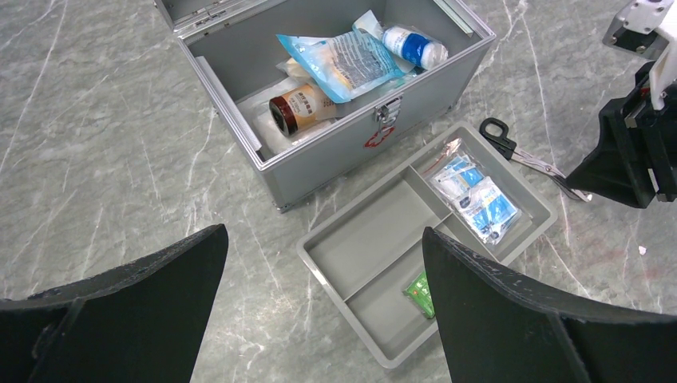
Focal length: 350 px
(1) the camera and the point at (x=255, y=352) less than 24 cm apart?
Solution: No
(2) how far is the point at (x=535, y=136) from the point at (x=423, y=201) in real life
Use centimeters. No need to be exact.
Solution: 17 cm
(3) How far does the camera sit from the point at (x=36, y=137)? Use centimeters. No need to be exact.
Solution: 40 cm
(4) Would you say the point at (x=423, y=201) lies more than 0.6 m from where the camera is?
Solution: No
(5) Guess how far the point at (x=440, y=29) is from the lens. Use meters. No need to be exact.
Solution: 0.36 m
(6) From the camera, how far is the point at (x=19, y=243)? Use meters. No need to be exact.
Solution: 0.36 m
